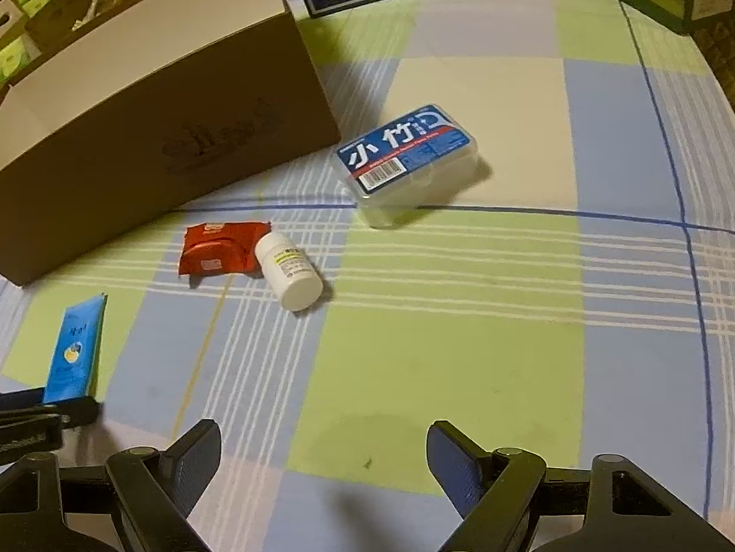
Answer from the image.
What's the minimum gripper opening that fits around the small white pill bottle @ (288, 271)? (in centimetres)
2.7
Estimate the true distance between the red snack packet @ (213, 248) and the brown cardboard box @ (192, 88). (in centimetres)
11.0
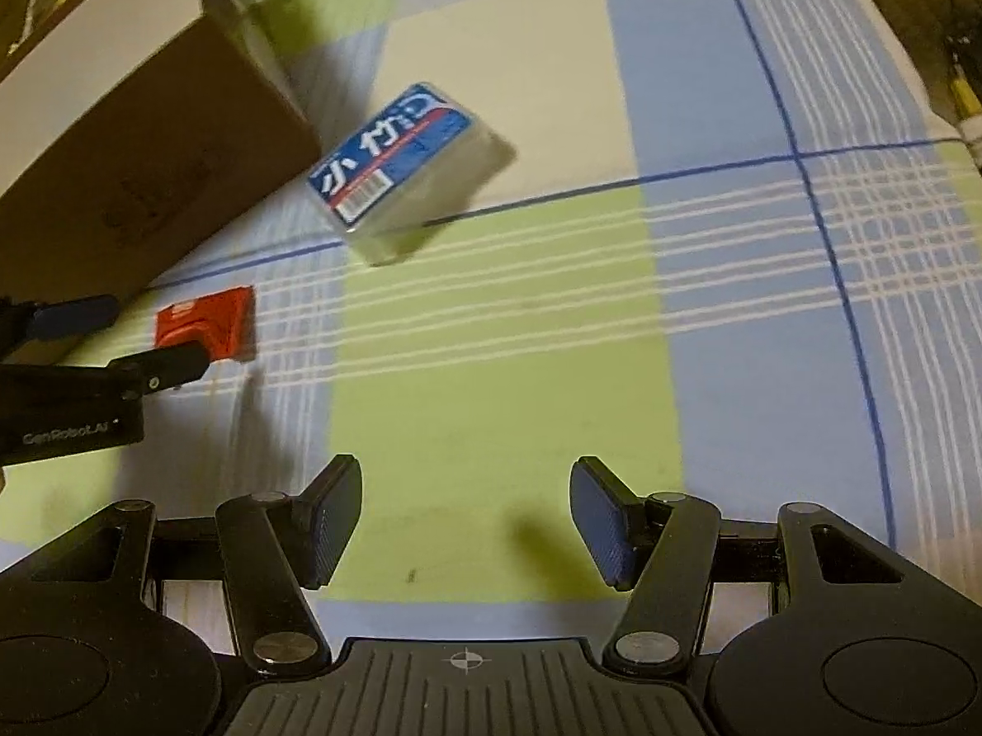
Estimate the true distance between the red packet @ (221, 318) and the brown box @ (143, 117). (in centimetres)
11.4
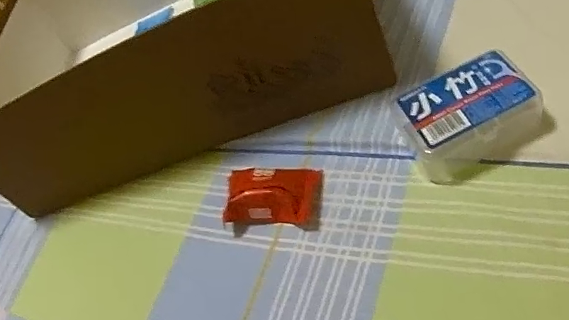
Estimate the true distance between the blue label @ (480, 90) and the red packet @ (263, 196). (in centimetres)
15.1
